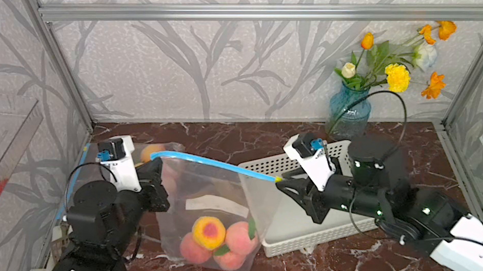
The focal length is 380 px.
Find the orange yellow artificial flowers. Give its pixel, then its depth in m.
(390, 66), 0.946 m
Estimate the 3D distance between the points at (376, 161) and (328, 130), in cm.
68.5
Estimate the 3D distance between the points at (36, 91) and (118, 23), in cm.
28.1
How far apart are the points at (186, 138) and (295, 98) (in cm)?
37.1
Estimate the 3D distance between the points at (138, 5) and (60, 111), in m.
0.402
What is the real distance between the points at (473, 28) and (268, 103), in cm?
61.1
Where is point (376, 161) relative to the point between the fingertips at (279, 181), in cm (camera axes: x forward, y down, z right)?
-18.4, -3.9, 11.5
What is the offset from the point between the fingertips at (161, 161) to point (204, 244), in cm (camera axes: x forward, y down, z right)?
11.7, 18.4, 6.6
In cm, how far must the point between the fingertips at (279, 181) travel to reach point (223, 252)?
27.1
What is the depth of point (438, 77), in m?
0.939
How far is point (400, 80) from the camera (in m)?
0.944
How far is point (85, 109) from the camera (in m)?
1.201
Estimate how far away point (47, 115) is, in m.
1.052
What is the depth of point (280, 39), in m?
1.050
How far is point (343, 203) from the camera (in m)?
0.580
